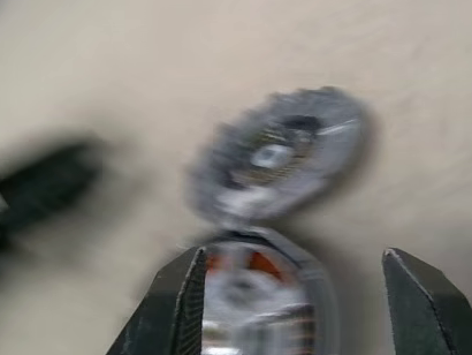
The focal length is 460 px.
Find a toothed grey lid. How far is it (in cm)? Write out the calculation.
Location: (266, 163)
Edges: (196, 208), (357, 101)
Apparent span = sqrt((357 - 196)^2 + (208 - 101)^2) = 193 px
True span: about 8.4 cm
Distance from the camera = focal length * true span / apparent span = 460 * 8.4 / 193 = 20.0 cm
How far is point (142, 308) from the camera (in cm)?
7.6
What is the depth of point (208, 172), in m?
0.204
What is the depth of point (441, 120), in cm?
17.5
